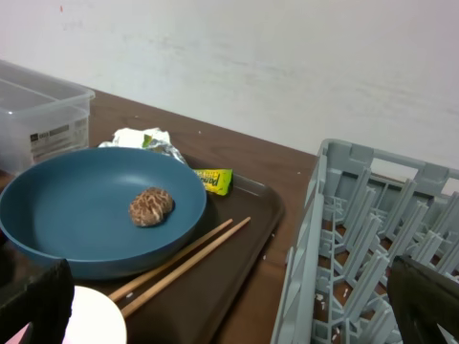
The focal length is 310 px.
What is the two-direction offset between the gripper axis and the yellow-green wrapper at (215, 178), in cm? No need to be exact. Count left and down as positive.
2, 13
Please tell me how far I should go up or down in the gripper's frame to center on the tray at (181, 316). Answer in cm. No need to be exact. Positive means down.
16
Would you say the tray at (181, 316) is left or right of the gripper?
left
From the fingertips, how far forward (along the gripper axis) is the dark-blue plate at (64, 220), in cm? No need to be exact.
22
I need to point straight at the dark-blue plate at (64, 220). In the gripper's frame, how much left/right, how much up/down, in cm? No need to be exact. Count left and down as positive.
19, 12
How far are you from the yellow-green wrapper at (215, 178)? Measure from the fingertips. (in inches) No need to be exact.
14
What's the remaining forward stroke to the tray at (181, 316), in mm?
119
